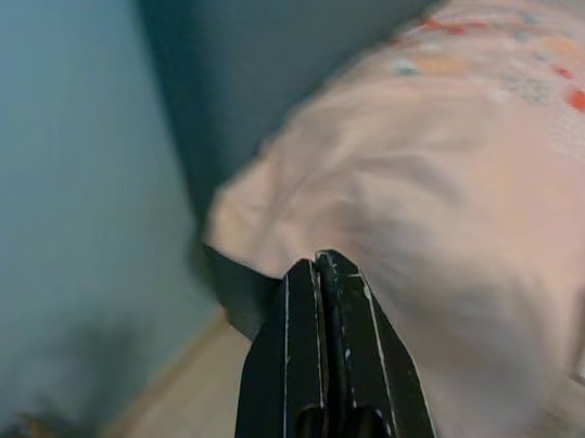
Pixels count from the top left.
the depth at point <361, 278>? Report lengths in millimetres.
About 91 millimetres.
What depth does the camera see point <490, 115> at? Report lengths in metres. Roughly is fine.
The depth is 0.45 metres.
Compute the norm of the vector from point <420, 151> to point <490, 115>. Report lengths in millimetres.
95 millimetres
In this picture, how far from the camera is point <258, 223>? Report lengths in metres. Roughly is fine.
I'd estimate 0.47 metres.
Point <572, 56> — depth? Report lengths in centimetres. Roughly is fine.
Around 55 centimetres.
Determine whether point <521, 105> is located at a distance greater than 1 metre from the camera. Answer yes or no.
No.
